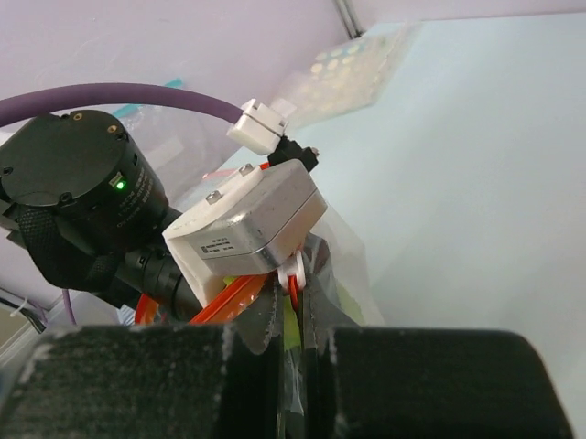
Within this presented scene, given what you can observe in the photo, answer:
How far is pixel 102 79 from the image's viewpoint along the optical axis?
0.671 m

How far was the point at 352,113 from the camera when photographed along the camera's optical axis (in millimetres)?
678

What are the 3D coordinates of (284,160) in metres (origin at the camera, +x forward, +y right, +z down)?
(0.166, -0.008, -0.033)

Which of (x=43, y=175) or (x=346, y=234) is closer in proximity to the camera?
(x=43, y=175)

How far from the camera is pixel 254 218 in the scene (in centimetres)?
13.3

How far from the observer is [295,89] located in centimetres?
82.9

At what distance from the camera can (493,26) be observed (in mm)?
629

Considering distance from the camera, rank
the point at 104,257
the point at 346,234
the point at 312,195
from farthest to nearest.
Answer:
the point at 346,234, the point at 104,257, the point at 312,195

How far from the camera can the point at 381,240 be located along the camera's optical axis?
476 millimetres

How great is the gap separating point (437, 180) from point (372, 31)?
1.764ft

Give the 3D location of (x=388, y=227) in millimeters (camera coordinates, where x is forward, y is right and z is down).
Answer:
(483, 115, -6)

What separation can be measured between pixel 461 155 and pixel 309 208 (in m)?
0.414

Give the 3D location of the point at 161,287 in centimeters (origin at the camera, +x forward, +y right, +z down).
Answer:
(22.3, -8.5, 3.4)

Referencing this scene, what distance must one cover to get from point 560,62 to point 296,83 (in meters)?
0.512

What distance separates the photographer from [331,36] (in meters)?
0.899

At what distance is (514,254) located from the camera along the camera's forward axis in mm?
387

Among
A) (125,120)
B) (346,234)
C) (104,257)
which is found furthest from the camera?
(125,120)

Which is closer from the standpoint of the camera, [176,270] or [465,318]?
[176,270]

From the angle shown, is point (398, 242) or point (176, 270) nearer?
point (176, 270)

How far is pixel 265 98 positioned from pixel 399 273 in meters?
0.602

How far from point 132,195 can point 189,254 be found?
0.050 metres

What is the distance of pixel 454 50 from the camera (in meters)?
0.642

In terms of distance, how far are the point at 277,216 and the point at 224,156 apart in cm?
76.6
